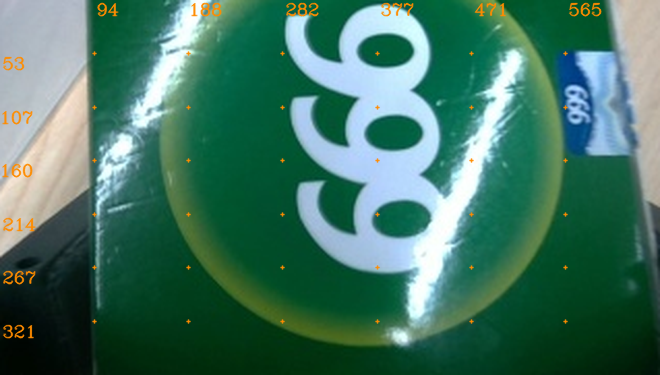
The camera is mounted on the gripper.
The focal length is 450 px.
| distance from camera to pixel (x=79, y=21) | 0.14 m |
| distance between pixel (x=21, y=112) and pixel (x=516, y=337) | 0.15 m |
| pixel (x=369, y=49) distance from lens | 0.07 m |
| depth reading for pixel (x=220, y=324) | 0.06 m |
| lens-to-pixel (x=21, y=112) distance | 0.13 m |
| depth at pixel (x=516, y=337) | 0.07 m |
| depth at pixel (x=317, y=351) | 0.06 m |
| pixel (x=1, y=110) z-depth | 0.13 m |
